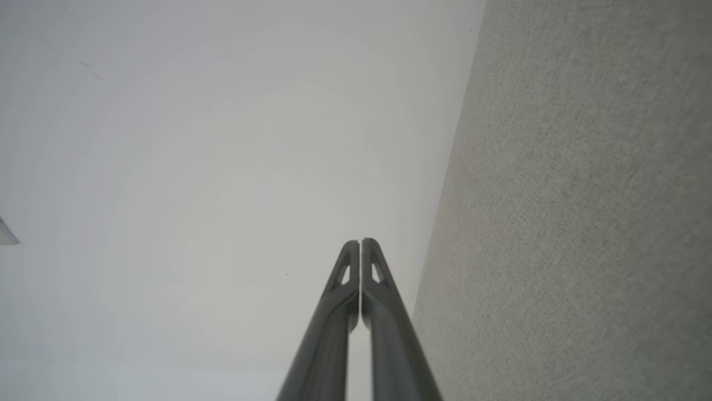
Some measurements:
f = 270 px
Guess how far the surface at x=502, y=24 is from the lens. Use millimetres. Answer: The surface at x=502, y=24 sits about 258 mm away.
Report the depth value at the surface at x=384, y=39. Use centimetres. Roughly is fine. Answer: It's roughly 45 cm from the lens.
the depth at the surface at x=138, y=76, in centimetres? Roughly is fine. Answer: It's roughly 44 cm from the lens.
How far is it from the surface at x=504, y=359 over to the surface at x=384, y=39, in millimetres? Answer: Roughly 462 mm in a straight line.
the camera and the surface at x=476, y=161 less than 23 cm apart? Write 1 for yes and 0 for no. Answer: 0
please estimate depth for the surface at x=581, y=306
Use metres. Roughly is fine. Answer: 0.16 m.
